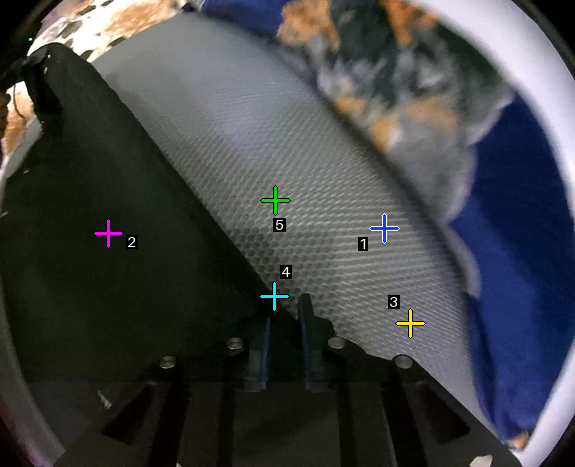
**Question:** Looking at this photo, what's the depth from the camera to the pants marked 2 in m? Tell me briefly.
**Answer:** 0.113 meters.

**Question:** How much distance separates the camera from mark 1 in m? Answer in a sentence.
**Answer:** Its depth is about 0.149 meters.

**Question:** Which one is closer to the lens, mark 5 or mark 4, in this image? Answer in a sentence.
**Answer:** Mark 4 is closest.

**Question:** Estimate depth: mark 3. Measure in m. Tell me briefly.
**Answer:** Approximately 0.135 meters.

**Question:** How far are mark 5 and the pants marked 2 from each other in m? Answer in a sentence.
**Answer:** That's roughly 0.121 meters.

